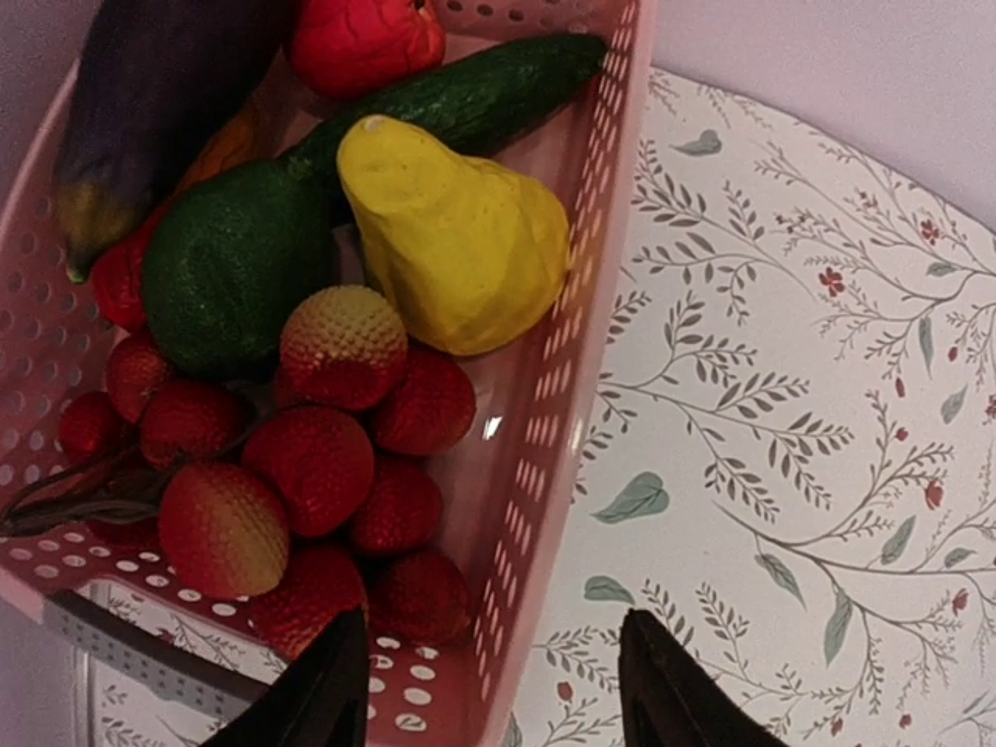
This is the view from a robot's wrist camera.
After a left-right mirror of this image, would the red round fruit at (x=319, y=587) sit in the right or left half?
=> right
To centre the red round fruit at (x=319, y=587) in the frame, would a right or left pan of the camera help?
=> left
